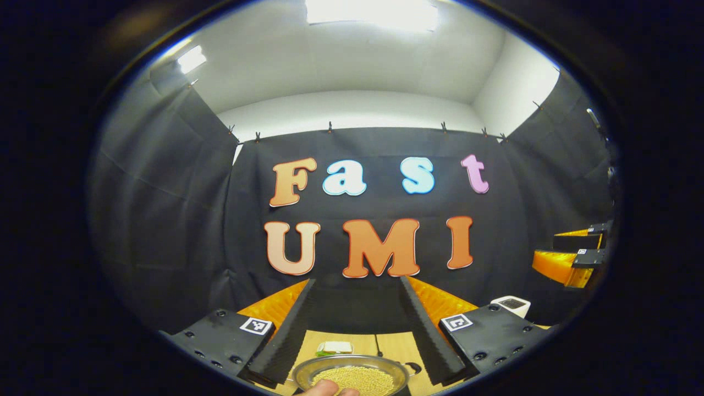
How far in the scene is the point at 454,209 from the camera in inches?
27.66

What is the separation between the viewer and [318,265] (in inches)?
27.99

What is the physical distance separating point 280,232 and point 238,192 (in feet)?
1.178

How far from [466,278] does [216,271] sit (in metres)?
1.177

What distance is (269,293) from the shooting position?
0.695 metres

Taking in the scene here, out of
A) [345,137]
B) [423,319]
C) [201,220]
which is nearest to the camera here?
[423,319]

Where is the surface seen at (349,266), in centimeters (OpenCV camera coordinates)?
(-0.7, 32.0, 68.0)

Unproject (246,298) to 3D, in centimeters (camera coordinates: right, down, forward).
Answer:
(-53.4, 58.3, 63.8)

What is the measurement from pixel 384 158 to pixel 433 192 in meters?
0.304

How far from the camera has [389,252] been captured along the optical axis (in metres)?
0.678

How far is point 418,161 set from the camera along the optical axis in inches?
31.62

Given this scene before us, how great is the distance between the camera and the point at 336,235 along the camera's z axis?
740mm

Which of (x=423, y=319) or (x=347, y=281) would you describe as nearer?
(x=423, y=319)

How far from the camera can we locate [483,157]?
74.0 cm

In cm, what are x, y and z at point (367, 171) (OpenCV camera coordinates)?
(7.6, -14.6, 82.3)

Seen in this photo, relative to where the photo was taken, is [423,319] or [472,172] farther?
[472,172]

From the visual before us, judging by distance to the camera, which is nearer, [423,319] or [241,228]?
[423,319]

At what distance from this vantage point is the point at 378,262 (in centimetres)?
67.2

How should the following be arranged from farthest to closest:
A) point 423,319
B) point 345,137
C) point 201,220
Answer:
point 345,137 > point 201,220 > point 423,319

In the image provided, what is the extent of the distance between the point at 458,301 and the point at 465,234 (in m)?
0.738

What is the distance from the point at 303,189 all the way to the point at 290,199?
0.086 meters

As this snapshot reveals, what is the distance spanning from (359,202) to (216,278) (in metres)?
0.826

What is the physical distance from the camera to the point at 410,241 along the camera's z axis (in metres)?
0.678
